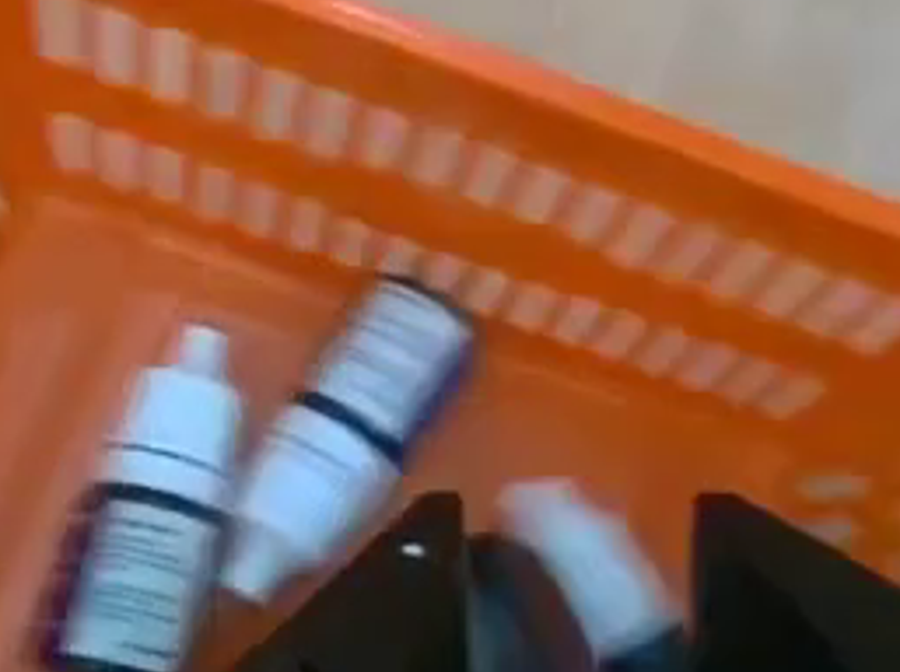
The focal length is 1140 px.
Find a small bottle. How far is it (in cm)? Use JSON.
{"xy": [152, 512], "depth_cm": 14.7}
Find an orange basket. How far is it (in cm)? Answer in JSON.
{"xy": [75, 141], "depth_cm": 16.0}
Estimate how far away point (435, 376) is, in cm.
15.7
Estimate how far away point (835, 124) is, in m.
0.21
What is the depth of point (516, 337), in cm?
17.5
